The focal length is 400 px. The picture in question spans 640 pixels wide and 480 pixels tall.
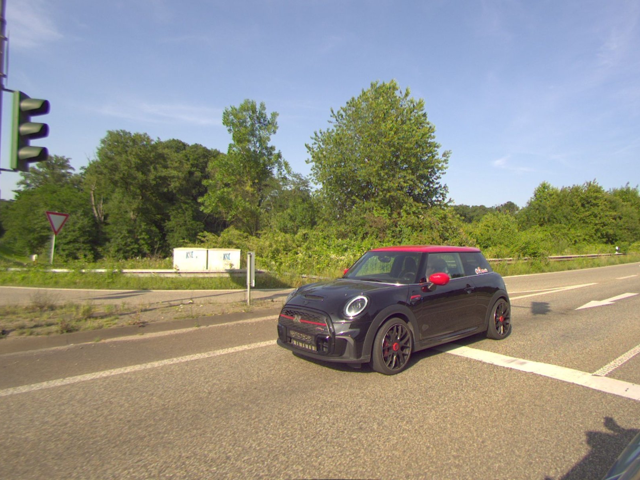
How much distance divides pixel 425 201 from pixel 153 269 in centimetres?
1583

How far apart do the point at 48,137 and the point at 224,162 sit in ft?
47.3

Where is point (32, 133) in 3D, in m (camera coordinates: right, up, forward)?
(-4.33, 1.54, 6.15)

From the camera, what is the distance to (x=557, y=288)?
13380 millimetres

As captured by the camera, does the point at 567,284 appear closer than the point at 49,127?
No

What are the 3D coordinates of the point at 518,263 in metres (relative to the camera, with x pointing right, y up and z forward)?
(10.45, -1.19, 20.52)

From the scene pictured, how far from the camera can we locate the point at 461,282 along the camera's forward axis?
5.33 meters

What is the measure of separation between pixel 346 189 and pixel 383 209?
2.41m

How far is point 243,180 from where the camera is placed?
2186 cm

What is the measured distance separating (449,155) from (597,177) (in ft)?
94.6

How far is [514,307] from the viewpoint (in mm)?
9274

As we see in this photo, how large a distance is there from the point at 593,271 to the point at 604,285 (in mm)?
8736

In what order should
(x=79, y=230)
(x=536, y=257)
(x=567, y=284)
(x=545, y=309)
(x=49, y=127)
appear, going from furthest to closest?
(x=79, y=230) → (x=536, y=257) → (x=567, y=284) → (x=545, y=309) → (x=49, y=127)

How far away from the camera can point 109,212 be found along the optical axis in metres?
78.4

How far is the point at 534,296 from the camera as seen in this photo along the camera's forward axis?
10919 mm

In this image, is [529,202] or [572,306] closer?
[572,306]

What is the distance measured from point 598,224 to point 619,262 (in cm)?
1381

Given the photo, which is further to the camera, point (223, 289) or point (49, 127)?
point (223, 289)

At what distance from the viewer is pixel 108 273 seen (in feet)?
52.7

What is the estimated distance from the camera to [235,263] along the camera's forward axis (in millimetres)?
17356

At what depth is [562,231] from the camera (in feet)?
132

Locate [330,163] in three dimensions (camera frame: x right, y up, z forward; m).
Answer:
(0.57, 4.05, 21.88)

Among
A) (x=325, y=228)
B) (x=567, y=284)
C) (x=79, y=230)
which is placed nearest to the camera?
(x=567, y=284)
